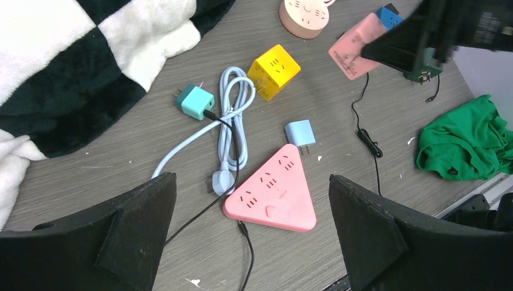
Suppose a hand presses on the camera-view left side of the teal adapter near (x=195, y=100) and shoves it sideways; will the teal adapter go toward the gripper or away from the gripper? Answer: Toward the gripper.
Should someone who says the teal adapter appears right of the gripper in the wrist camera view be corrected? Answer: Yes.
